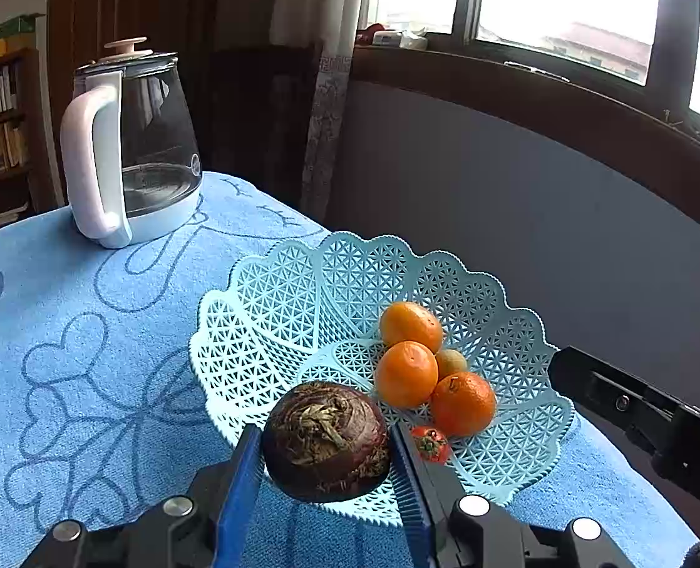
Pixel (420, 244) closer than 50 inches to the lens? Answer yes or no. Yes.
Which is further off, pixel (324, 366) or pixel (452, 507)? pixel (324, 366)
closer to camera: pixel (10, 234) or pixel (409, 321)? pixel (409, 321)
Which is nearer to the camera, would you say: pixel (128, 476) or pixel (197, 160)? pixel (128, 476)
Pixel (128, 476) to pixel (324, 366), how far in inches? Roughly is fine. 6
